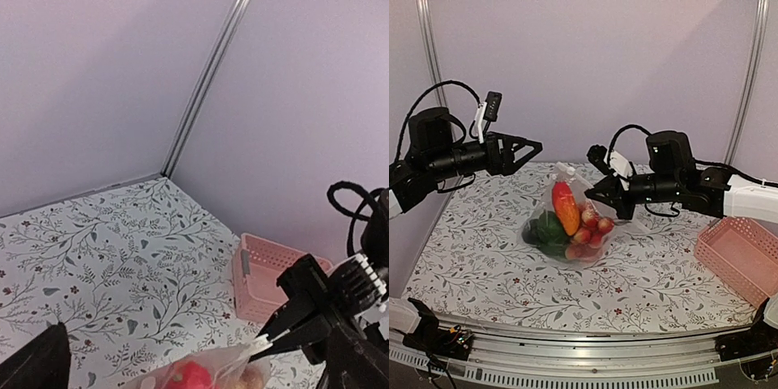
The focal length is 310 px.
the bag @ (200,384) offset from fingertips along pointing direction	0.048 m
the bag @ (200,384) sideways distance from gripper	Right by 0.002 m
